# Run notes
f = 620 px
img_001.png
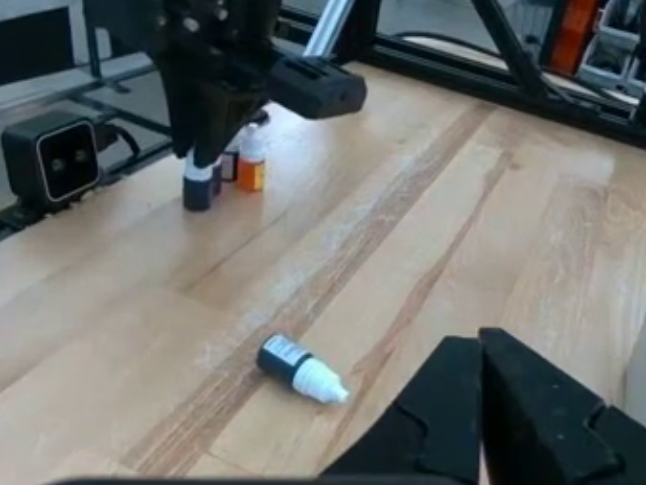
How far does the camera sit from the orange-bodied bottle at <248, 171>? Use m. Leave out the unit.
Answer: 0.455
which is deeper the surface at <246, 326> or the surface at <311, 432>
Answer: surface at <246, 326>
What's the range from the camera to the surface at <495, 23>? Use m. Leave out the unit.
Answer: 0.653
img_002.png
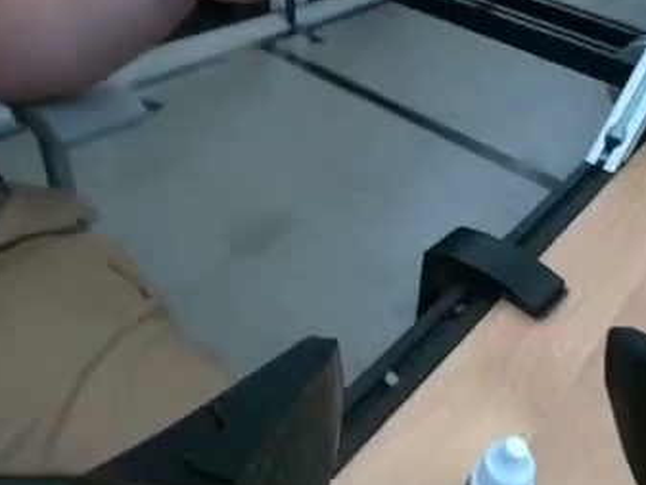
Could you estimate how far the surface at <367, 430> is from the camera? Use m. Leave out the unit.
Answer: 0.217
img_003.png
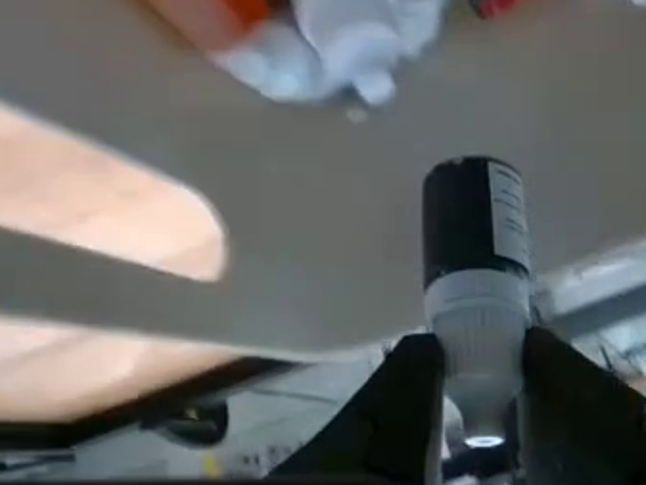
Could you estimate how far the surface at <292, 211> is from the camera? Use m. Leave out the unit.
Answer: 0.147
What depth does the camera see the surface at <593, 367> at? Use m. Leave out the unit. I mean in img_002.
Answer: 0.235
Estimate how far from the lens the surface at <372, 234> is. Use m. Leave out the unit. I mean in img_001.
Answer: 0.431
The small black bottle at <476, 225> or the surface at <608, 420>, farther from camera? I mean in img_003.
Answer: small black bottle at <476, 225>
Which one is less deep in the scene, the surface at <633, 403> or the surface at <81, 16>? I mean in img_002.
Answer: surface at <633, 403>
